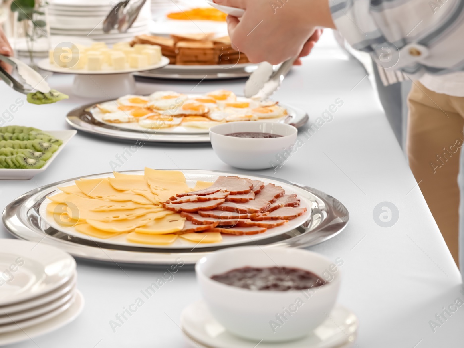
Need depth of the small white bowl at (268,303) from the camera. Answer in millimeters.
approx. 874 mm
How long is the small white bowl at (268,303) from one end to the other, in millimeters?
approx. 121 mm
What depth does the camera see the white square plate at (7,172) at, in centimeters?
approx. 133 cm
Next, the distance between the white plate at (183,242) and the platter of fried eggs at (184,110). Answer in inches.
approx. 22 in
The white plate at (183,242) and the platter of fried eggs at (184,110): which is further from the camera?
the platter of fried eggs
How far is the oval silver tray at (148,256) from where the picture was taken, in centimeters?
approx. 105 cm
